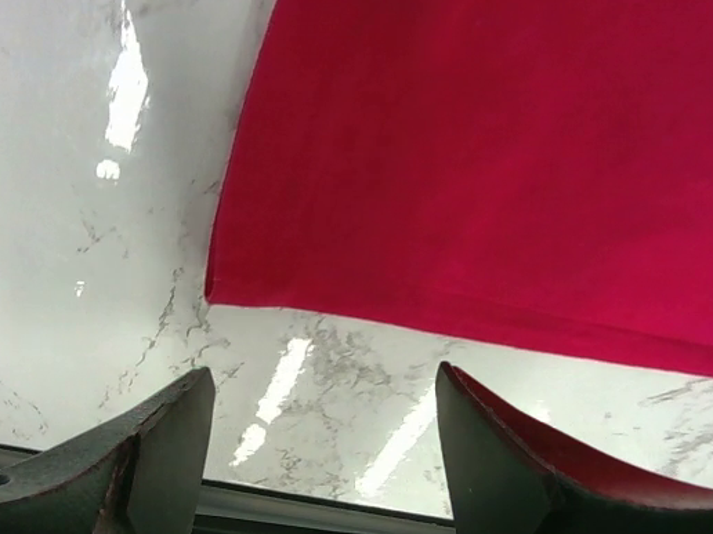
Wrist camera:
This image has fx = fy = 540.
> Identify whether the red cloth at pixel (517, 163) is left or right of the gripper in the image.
right
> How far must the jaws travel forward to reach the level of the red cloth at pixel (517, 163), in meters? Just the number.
0.037
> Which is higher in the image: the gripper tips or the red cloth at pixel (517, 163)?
the red cloth at pixel (517, 163)
